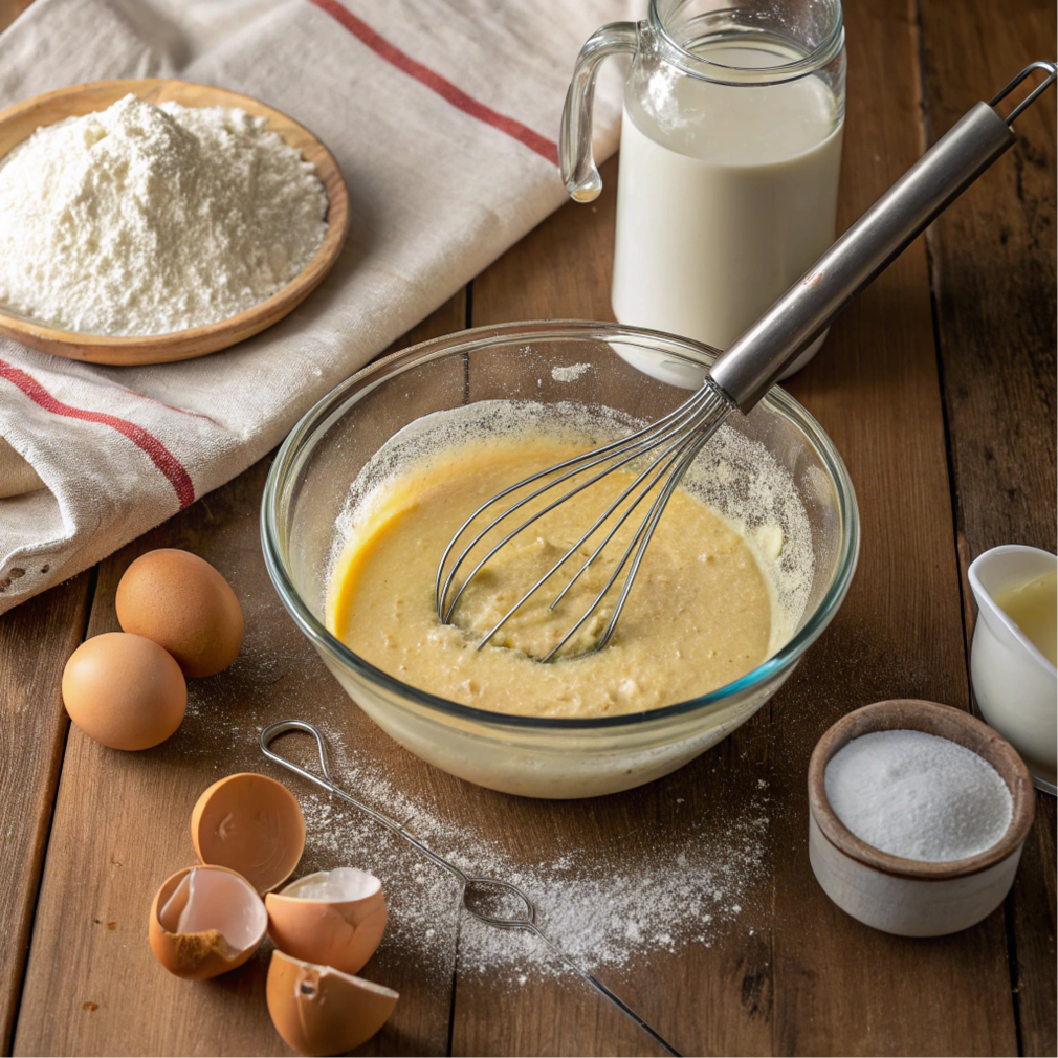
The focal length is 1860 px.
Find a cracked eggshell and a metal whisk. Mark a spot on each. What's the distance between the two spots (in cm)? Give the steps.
Cracked eggshell: at (329, 918), depth ≈ 61.9 cm
Metal whisk: at (734, 375), depth ≈ 67.8 cm
Difference across the image ≈ 23.3 cm
Depth difference = 67.8 − 61.9 = 5.9 cm
Straight-line distance = √(difference across the image² + depth difference²) = √(23.3² + 5.9²) = 24.0 cm
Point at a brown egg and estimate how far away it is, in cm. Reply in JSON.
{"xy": [182, 610], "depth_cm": 70.9}
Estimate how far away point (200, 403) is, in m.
0.82
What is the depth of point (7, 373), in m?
0.82
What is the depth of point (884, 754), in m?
0.65
